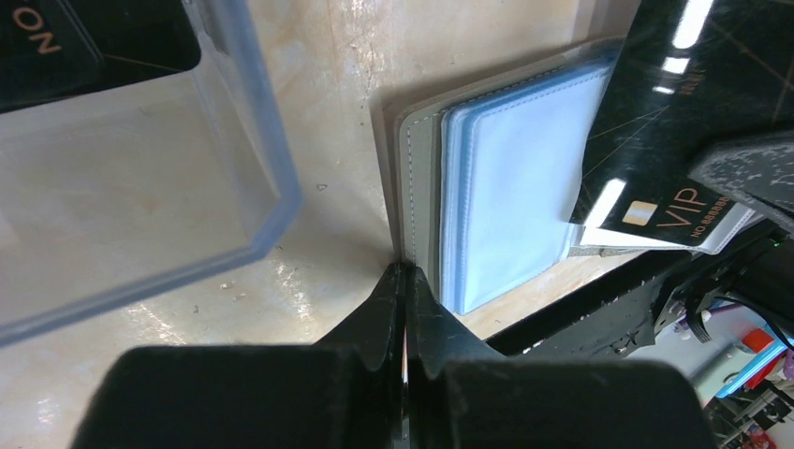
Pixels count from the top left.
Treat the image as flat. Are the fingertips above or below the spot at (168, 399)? above
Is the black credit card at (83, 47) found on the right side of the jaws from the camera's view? no
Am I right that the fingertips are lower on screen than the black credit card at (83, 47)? yes
